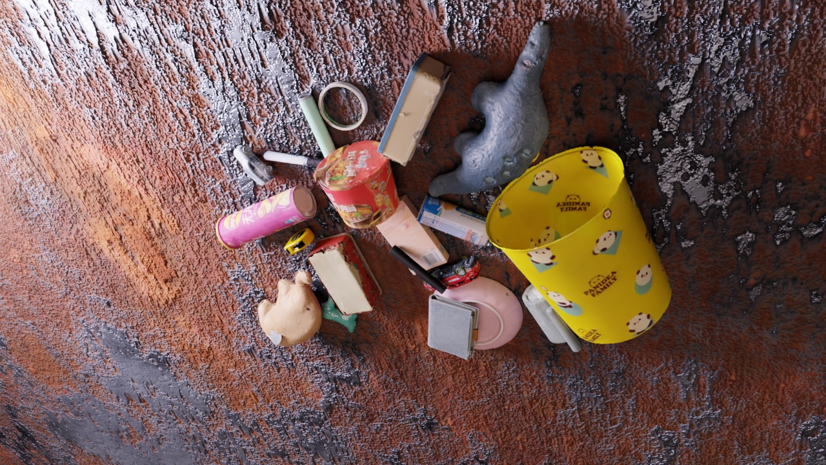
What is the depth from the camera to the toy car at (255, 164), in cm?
113.1
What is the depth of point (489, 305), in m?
1.20
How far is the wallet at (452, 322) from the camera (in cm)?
119.1
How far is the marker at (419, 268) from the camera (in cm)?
113.8
